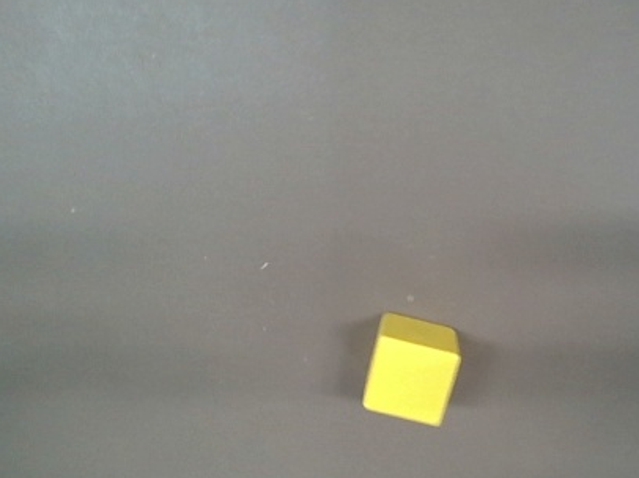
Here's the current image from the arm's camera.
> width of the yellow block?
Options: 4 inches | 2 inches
2 inches
